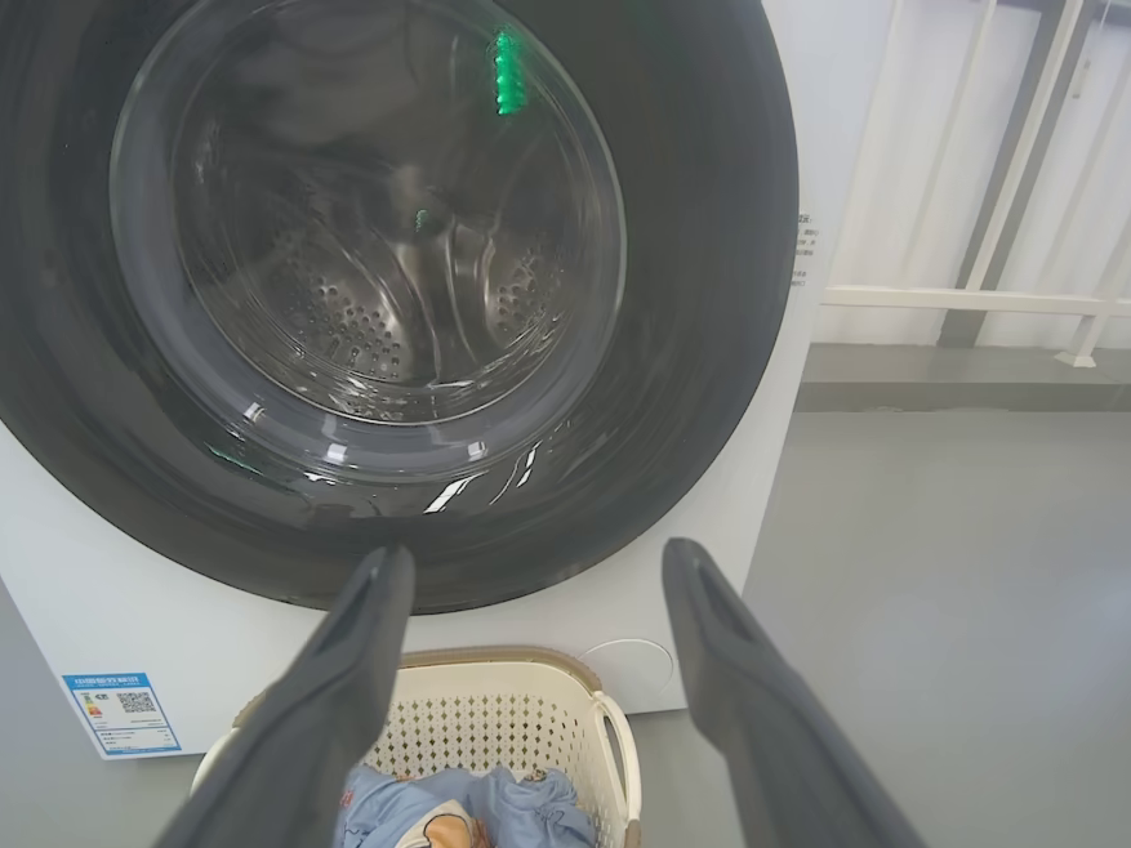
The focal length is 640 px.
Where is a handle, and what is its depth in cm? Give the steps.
Position in the image: (609, 706)
Edge pixels: (603, 692), (640, 810)
Apparent size = √((640 - 603)² + (810 - 692)²) = 124 px
Actual size ≈ 8.7 cm
Distance = focal length · actual size / apparent size = 640 · 8.7 / 124 = 44.9 cm
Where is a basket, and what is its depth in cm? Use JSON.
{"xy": [499, 706], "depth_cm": 54.6}
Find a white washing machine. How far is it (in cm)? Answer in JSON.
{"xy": [344, 272], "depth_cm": 41.9}
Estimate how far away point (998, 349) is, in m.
1.508
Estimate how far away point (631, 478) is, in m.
0.424
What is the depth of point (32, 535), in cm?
42.1
